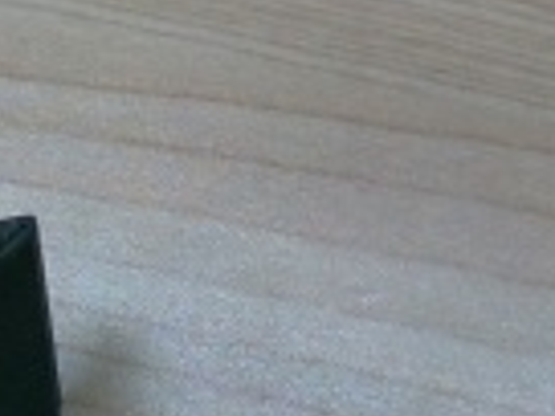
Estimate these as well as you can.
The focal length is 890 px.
- the surface at (x=471, y=71) depth estimate: 0.114 meters
- depth reading for the surface at (x=275, y=413): 0.098 meters
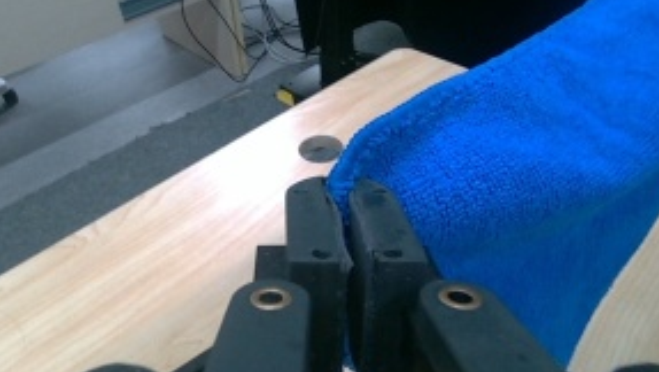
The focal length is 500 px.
- the surface at (x=122, y=341) depth estimate: 0.378 meters
- depth reading for the surface at (x=157, y=12): 1.499 meters
